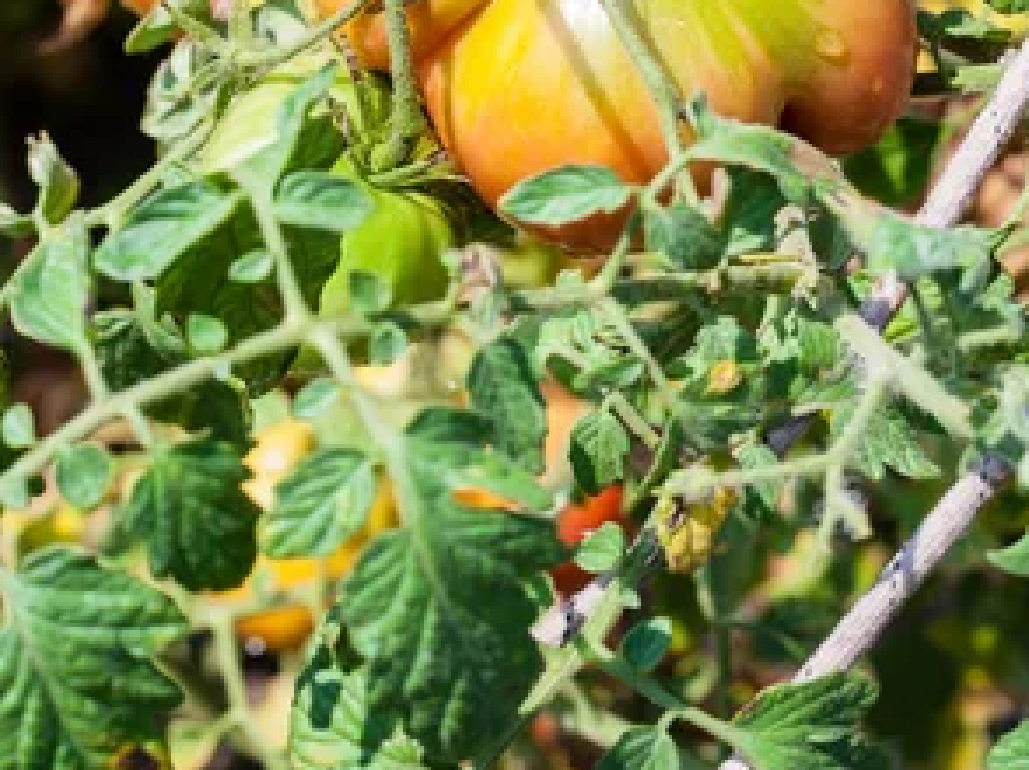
The real-world width of the serrated tomato leaf at column 197, row 516 is close to 0.021 m.
The 3D distance between the green leaf at column 449, row 593 and the serrated tomato leaf at column 197, row 516 comes to 0.039 m.
The camera depth at the green leaf at column 449, row 593 is 0.466 m.
